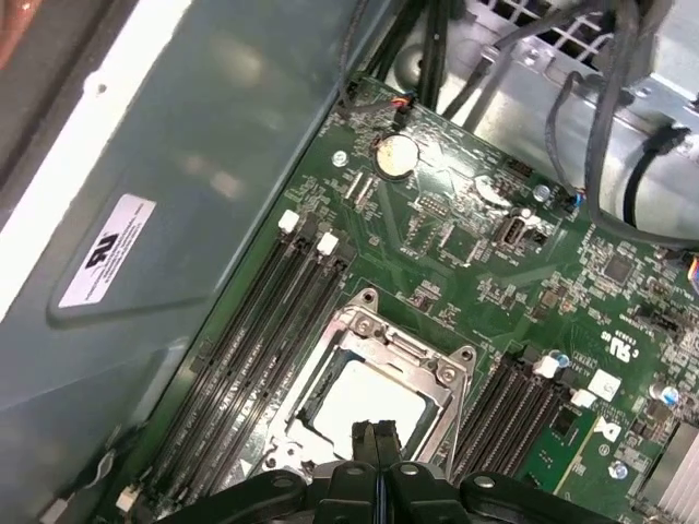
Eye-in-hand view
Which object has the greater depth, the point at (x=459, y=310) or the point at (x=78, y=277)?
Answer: The point at (x=459, y=310).
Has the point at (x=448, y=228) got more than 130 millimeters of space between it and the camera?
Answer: Yes.
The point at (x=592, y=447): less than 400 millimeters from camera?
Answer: Yes.
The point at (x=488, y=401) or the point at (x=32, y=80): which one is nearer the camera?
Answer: The point at (x=32, y=80).
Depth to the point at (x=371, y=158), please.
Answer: 214 millimeters.
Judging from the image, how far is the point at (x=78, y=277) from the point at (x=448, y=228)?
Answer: 162 millimeters.
